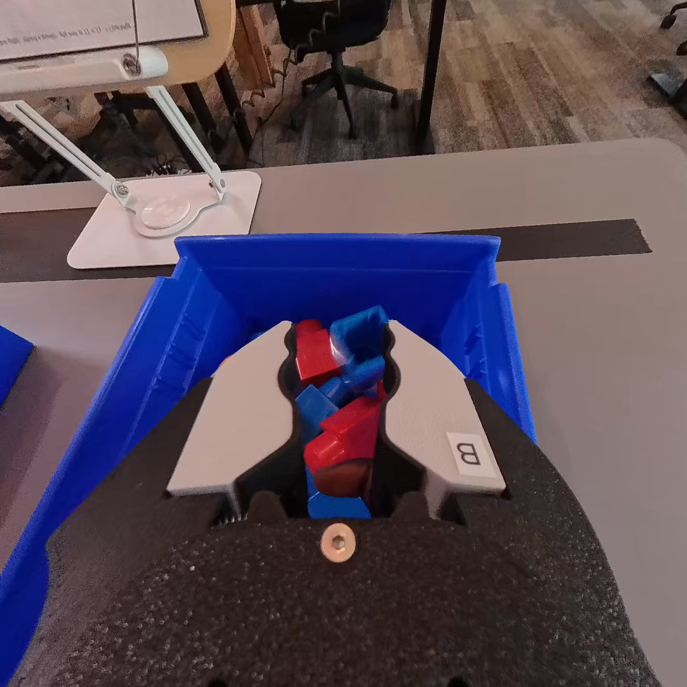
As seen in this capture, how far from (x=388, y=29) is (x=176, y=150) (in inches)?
80.07

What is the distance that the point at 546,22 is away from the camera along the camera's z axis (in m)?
2.099

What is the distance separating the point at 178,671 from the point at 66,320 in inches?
15.55

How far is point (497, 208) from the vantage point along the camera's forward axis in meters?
0.324

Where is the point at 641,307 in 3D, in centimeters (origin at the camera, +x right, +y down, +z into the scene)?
(25.9, -3.1, 25.0)

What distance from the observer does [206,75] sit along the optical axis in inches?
8.63

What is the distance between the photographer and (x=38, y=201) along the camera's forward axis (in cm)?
42.4

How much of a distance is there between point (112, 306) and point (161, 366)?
0.647 feet

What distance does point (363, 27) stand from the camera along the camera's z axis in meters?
1.311

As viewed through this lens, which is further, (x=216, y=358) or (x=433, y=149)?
(x=433, y=149)

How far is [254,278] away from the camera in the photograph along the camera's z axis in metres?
0.222

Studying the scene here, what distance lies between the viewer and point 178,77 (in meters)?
0.220

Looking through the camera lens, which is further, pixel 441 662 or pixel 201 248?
pixel 201 248

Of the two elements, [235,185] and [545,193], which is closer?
[545,193]

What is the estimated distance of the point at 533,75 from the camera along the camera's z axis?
1.782 meters

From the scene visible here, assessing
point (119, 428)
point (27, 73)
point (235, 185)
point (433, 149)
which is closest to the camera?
point (119, 428)

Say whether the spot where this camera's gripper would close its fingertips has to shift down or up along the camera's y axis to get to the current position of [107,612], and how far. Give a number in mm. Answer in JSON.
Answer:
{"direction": "down", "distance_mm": 48}

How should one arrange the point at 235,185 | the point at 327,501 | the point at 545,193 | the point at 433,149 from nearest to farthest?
the point at 327,501 → the point at 545,193 → the point at 235,185 → the point at 433,149

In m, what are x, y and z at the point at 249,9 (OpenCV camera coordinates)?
(-0.561, -2.004, 1.727)

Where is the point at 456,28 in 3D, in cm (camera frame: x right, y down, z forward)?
(87.1, -244.1, 223.0)

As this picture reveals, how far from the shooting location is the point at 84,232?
1.223 feet

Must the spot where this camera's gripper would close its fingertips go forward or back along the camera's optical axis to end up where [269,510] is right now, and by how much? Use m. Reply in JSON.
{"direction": "back", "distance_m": 0.087}

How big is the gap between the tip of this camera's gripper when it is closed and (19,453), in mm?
310

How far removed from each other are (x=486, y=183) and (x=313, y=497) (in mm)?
382

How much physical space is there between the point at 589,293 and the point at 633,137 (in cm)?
192.7

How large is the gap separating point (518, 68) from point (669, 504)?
2.656 metres

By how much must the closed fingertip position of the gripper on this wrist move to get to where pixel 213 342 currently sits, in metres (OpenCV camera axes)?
(-0.101, 0.008, 0.084)
